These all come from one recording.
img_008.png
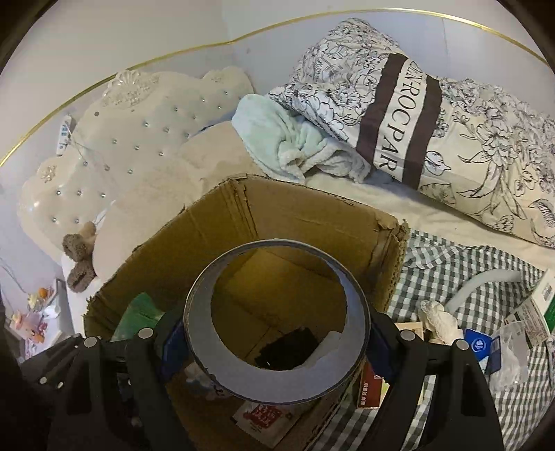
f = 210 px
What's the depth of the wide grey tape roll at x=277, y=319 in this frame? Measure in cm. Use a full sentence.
Seen from the camera, the wide grey tape roll at x=277, y=319 lies at a depth of 27.2 cm.
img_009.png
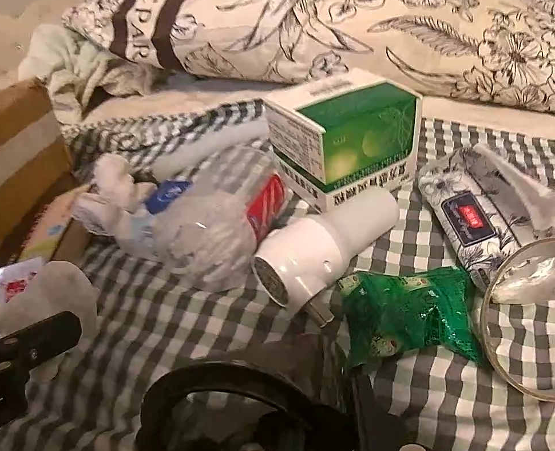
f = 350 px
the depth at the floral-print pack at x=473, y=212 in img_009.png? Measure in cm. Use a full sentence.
In camera coordinates, the floral-print pack at x=473, y=212 in img_009.png has a depth of 20.6 cm.
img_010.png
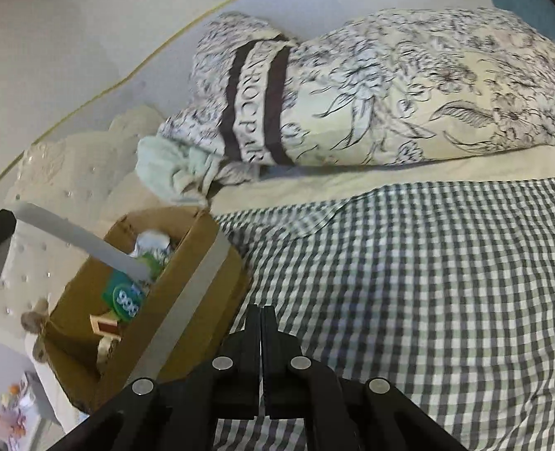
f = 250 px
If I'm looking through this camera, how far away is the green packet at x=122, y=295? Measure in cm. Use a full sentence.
Relative to the camera, the green packet at x=122, y=295 sits at a depth of 28.4 cm.
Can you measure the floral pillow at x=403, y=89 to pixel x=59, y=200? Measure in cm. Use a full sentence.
From the floral pillow at x=403, y=89 to pixel x=59, y=200 it is 133.6 cm.
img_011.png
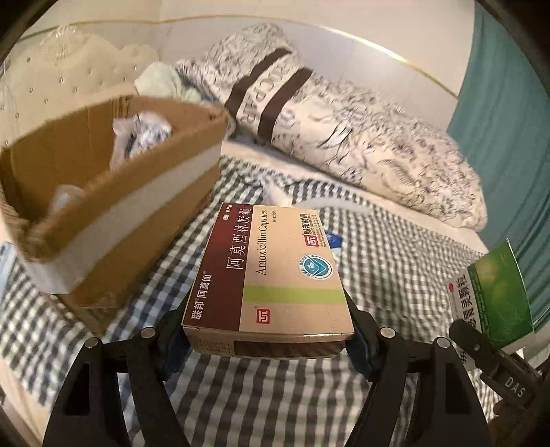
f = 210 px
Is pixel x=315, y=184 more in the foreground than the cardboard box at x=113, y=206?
No
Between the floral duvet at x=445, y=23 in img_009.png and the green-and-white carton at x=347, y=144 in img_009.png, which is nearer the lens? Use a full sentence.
Of the green-and-white carton at x=347, y=144 in img_009.png and the floral duvet at x=445, y=23 in img_009.png, the lower depth value goes to the green-and-white carton.
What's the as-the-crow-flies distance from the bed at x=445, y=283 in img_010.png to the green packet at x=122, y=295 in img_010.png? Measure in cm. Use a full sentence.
The distance of the bed at x=445, y=283 in img_010.png from the green packet at x=122, y=295 in img_010.png is about 40.3 cm.
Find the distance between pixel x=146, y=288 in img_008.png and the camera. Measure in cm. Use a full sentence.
Seen from the camera, pixel x=146, y=288 in img_008.png lies at a depth of 21.1 cm.
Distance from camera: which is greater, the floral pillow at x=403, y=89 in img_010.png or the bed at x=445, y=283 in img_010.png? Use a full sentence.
Comparing how far the floral pillow at x=403, y=89 in img_010.png and the bed at x=445, y=283 in img_010.png are from the camera, the farther is the floral pillow.
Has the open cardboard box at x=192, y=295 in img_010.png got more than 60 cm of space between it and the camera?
No
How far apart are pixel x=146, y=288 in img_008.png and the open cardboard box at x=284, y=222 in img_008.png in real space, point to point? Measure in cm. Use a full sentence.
The distance from pixel x=146, y=288 in img_008.png to the open cardboard box at x=284, y=222 in img_008.png is 19.2 cm.
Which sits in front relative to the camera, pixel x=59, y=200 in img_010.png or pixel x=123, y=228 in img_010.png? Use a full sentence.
Depth-wise, of pixel x=59, y=200 in img_010.png and pixel x=123, y=228 in img_010.png, the nearer is pixel x=123, y=228 in img_010.png.
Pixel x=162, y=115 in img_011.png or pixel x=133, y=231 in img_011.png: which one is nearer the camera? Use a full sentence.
In the depth comparison of pixel x=162, y=115 in img_011.png and pixel x=133, y=231 in img_011.png, the closer one is pixel x=133, y=231 in img_011.png.
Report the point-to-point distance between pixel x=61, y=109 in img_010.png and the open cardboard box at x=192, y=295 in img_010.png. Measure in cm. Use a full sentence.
The direct distance between pixel x=61, y=109 in img_010.png and the open cardboard box at x=192, y=295 in img_010.png works out to 148.3 cm.
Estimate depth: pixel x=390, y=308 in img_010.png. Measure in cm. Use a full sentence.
The distance from the camera to pixel x=390, y=308 in img_010.png comes out to 25.3 cm.
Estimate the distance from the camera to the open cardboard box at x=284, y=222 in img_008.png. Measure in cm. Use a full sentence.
The estimated depth of the open cardboard box at x=284, y=222 in img_008.png from the camera is 28.0 cm.
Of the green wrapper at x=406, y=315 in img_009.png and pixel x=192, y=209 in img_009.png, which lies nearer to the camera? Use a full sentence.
Checking the green wrapper at x=406, y=315 in img_009.png against pixel x=192, y=209 in img_009.png, the one with less depth is the green wrapper at x=406, y=315 in img_009.png.
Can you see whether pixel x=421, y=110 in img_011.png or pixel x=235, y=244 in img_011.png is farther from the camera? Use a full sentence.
Between pixel x=421, y=110 in img_011.png and pixel x=235, y=244 in img_011.png, the more distant from the lens is pixel x=421, y=110 in img_011.png.
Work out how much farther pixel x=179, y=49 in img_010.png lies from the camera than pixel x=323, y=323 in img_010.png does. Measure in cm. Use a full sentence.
The front-to-back separation from pixel x=323, y=323 in img_010.png back to pixel x=179, y=49 in img_010.png is 78.4 cm.
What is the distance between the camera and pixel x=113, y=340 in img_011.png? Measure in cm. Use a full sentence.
Relative to the camera, pixel x=113, y=340 in img_011.png sits at a depth of 14.7 cm.
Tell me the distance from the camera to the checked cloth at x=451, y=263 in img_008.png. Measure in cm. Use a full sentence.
In camera coordinates, the checked cloth at x=451, y=263 in img_008.png has a depth of 26.1 cm.
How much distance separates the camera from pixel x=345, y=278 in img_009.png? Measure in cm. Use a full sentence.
The distance from the camera to pixel x=345, y=278 in img_009.png is 21.0 cm.
